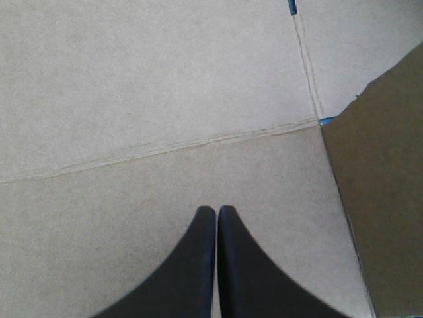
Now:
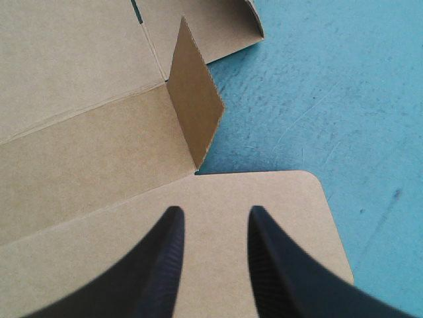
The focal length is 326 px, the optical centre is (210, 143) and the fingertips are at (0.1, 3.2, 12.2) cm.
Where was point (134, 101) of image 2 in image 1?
[258, 146]
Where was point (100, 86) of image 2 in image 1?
[206, 112]
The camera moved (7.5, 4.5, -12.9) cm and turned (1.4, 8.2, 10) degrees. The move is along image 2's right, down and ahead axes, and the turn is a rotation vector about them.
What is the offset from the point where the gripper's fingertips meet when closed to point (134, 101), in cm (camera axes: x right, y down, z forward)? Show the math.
In image 1: (258, 146)
Lens distortion: small
With the camera's turn undone = (258, 146) rotated by (-1.4, -8.2, -10) degrees = (212, 150)
Disparity in x = 212 - 134 = 78 px
Pixels from centre = 212 - 210 = 2 px
Depth = (focal length * move right - pixels from centre * move ahead) / disparity = (326 * 7.5 - 2 * (-12.9)) / 78 = (2445 - (-25.8)) / 78 = 2470.8 / 78 = 31.7 cm
Right of the camera = (x - centre x) * depth / focal length = (134 - 210) * 31.7 / 326 = -7.4 cm
Down from the camera = (y - centre y) * depth / focal length = (101 - 143) * 31.7 / 326 = -4.1 cm
Offset = (right, down, depth) - fingertips = (-7.4, -4.1, 31.7) - (0.1, 3.2, 12.2) = (-7.5, -7.3, 19.5) cm
Between the fingers? no
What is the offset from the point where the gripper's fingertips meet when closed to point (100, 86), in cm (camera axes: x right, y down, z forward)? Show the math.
In image 1: (206, 112)
Lens distortion: small
With the camera's turn undone = (206, 112) rotated by (-1.4, -8.2, -10) degrees = (155, 125)
Disparity in x = 155 - 100 = 55 px
Pixels from centre = 155 - 210 = -55 px
Depth = (focal length * move right - pixels from centre * move ahead) / disparity = (326 * 7.5 - (-55) * (-12.9)) / 55 = (2445 - 709.5) / 55 = 1735.5 / 55 = 31.6 cm
Right of the camera = (x - centre x) * depth / focal length = (100 - 210) * 31.6 / 326 = -10.7 cm
Down from the camera = (y - centre y) * depth / focal length = (86 - 143) * 31.6 / 326 = -5.5 cm
Offset = (right, down, depth) - fingertips = (-10.7, -5.5, 31.6) - (0.1, 3.2, 12.2) = (-10.8, -8.7, 19.4) cm
Between the fingers? no
